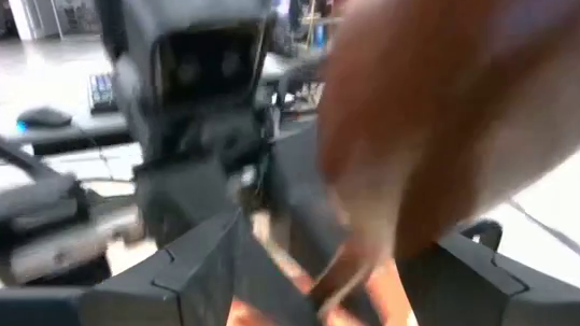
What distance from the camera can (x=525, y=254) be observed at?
182.2 cm

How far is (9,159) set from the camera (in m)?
0.49

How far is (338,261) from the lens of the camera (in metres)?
0.10

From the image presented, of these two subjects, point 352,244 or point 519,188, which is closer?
point 519,188

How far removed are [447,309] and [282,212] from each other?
8.0cm

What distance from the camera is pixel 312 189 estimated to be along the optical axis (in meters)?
0.14

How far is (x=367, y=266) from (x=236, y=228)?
37mm

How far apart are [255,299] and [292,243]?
3.3 centimetres

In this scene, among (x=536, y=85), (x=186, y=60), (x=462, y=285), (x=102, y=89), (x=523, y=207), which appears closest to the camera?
(x=536, y=85)

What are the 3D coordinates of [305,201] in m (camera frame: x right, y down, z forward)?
(0.006, 0.015, 0.138)

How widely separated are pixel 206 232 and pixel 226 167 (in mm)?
75

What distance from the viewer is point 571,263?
1767mm

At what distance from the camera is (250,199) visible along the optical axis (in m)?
0.17

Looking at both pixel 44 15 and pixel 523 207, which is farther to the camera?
pixel 44 15

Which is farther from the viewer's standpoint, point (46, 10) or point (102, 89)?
point (46, 10)

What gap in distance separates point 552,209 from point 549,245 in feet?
1.34

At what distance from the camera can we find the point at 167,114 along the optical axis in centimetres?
14.8

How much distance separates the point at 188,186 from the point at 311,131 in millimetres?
60

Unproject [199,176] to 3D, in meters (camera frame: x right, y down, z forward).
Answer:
(-0.033, 0.005, 0.128)

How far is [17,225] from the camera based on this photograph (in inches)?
4.53

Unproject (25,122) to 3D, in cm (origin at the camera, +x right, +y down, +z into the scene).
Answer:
(-59.2, -9.1, 76.8)

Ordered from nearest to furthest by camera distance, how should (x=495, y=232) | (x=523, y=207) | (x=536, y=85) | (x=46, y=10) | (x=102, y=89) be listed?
1. (x=536, y=85)
2. (x=495, y=232)
3. (x=102, y=89)
4. (x=523, y=207)
5. (x=46, y=10)

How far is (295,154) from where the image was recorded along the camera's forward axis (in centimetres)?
14.9
